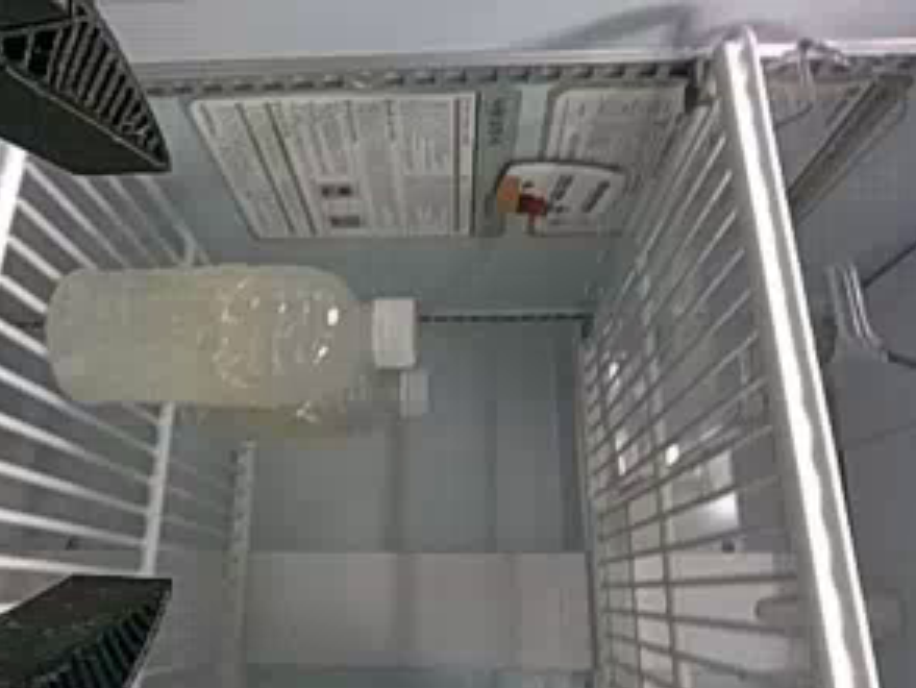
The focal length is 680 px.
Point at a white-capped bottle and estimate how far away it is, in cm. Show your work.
Pixel: (254, 336)
Endpoints: (48, 337), (414, 337)
Apparent span = 414 - 48 = 366 px
Actual span ~ 15.4 cm
Distance from the camera = focal length * actual span / apparent span = 680 * 15.4 / 366 = 28.6 cm
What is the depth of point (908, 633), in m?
0.445
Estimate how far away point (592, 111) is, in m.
0.328
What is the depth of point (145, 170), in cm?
17.7
